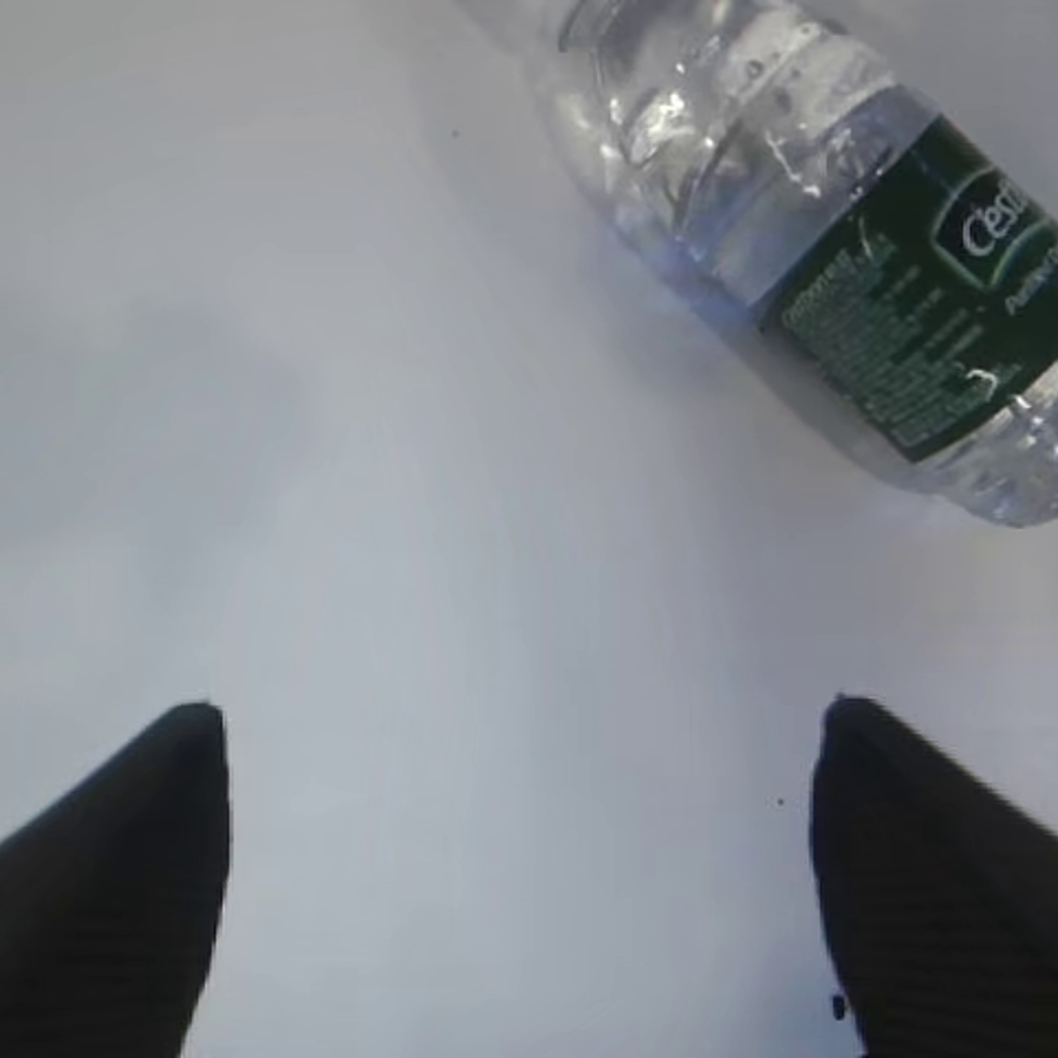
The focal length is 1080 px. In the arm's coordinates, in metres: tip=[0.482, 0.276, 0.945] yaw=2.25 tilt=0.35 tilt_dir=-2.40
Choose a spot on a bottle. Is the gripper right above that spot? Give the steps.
Bottle: at (750, 144)
Spot straight below the gripper: (523, 601)
Error right in the picture ≈ 0.050 m
Error up in the picture ≈ 0.108 m
Picture right, in the arm's axes = (cos(yaw), sin(yaw)) = (cos(2.25), sin(2.25)) = (-0.628, 0.778)
Picture up, in the arm's axes = (-sin(yaw), cos(yaw)) = (-0.778, -0.628)
Move = error right * picture right + error up * picture up = 0.050 * (-0.628, 0.778) + 0.108 * (-0.778, -0.628) = (-0.115, -0.029) m
New position = tip + move = (0.482, 0.276) + (-0.115, -0.029) = (0.367, 0.247) m
Length of the move = sqrt((-0.115)^2 + (-0.029)^2) = 0.119 m
Lined up (within 0.02 m)? 0.119 >= 0.02, so no
